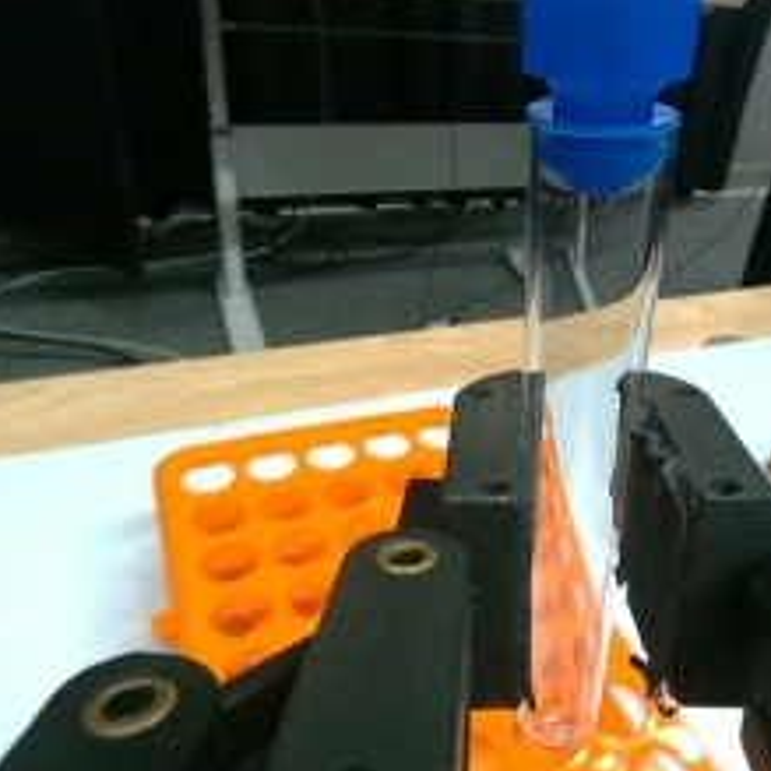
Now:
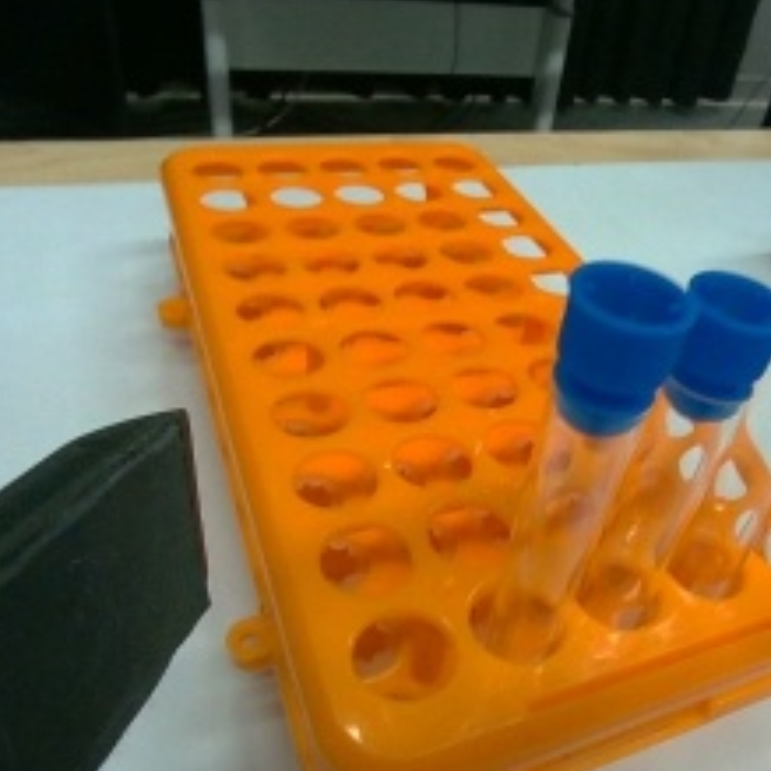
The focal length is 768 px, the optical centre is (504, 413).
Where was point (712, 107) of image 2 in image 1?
[709, 198]
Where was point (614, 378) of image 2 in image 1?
moved
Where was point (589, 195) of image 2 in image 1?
hidden
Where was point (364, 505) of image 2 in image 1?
out of view
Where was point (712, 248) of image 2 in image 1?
hidden
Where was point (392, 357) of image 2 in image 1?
hidden
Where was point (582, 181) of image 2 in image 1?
hidden
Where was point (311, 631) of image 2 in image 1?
out of view
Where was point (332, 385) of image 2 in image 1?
out of view
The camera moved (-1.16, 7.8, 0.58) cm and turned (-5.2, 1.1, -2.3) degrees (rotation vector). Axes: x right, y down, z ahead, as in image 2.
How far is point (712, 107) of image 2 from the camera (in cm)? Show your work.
Same point in image 1: (709, 198)
Lens distortion: small
Without the rotation = (709, 198) rotated by (5.2, -1.1, 2.3) degrees = (709, 130)
Shift in y = 130 - 107 = 23 px
Pixels from centre = 130 - 413 = -283 px
Depth = (focal length * move down - pixels from centre * move ahead) / shift = (768 * 7.8 - (-283) * 0.58) / 23 = (5990.4 - (-164.14)) / 23 = 6154.54 / 23 = 267.6 cm
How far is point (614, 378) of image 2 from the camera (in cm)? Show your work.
Same point in image 1: it moved, so can't triangulate
Depth ~ 9.6 cm
